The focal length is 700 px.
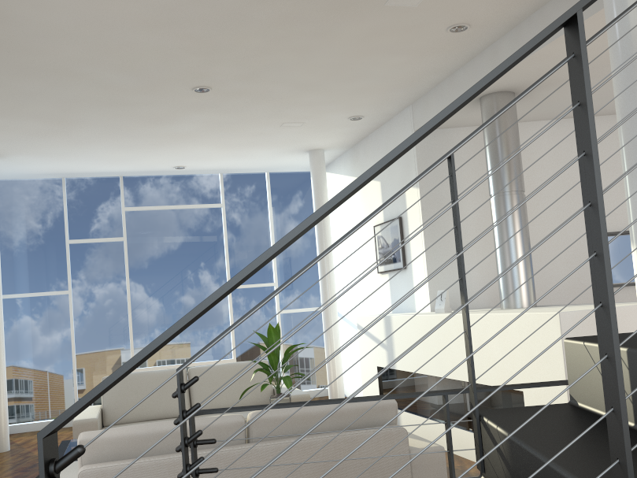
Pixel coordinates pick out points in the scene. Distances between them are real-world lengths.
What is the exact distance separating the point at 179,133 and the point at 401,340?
93.8 inches

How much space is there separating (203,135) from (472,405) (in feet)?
14.1

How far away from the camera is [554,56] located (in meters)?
3.81

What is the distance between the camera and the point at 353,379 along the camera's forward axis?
6.88 meters

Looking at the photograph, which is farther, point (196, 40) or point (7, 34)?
point (196, 40)

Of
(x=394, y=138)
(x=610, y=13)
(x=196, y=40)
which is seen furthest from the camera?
(x=394, y=138)

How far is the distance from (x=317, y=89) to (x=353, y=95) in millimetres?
328

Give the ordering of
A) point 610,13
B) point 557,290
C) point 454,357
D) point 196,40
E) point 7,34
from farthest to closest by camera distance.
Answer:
point 557,290, point 454,357, point 196,40, point 7,34, point 610,13

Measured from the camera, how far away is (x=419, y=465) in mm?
2822

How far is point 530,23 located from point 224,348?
15.0 ft

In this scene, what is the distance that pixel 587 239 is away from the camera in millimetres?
942

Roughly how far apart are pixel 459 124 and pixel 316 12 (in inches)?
79.4

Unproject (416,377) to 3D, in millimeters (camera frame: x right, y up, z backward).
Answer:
(667, -939, -4713)

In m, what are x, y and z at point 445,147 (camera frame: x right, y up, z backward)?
(0.95, 0.68, -5.24)

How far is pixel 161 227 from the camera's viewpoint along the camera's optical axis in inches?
279

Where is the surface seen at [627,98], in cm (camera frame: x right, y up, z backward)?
(112, 51, -257)

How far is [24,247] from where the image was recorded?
22.0 feet

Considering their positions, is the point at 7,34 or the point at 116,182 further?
the point at 116,182

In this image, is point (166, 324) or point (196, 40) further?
point (166, 324)

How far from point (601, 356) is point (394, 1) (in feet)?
9.27

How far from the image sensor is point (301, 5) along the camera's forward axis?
3390mm

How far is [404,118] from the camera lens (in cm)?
541

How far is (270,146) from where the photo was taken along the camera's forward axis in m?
6.27
